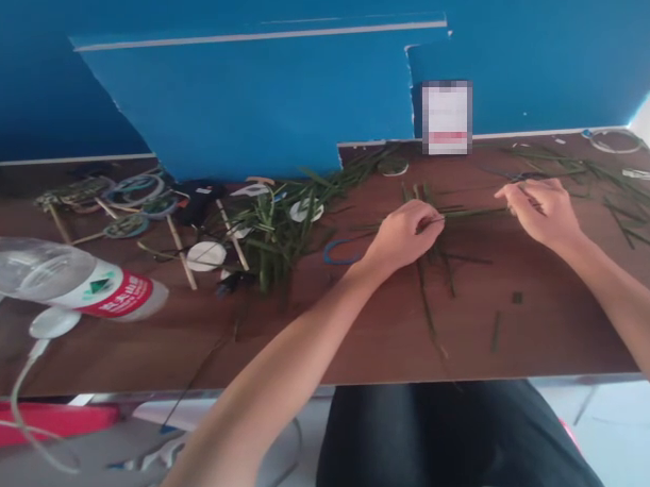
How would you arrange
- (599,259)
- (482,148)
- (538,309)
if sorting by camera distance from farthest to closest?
(482,148) → (538,309) → (599,259)

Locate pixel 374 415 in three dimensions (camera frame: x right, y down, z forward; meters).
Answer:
(0.076, 0.312, 0.531)

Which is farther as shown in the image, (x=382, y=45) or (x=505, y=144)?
(x=505, y=144)

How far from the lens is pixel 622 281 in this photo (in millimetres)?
305

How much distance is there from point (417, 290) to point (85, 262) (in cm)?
34.5

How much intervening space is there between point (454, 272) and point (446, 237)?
2.57 inches

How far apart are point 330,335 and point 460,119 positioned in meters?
0.441

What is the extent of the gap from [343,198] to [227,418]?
358 mm

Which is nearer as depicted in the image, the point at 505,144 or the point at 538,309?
the point at 538,309

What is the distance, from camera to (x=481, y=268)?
1.343 ft

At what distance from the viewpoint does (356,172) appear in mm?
568

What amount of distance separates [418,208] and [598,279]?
230mm

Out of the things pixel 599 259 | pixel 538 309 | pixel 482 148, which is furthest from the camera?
pixel 482 148

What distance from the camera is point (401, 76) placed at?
41.5cm

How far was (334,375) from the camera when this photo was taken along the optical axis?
1.328ft

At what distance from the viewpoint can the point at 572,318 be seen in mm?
348

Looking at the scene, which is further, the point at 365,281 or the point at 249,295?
the point at 249,295

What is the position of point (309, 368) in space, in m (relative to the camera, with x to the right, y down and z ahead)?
(-0.009, 0.158, 0.379)

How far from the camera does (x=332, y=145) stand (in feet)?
1.729

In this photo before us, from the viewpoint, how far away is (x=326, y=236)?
1.682 feet

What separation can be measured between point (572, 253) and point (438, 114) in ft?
1.114

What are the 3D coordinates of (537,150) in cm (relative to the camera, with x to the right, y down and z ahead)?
(36.9, -21.1, 49.5)

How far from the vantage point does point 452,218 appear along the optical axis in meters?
0.461
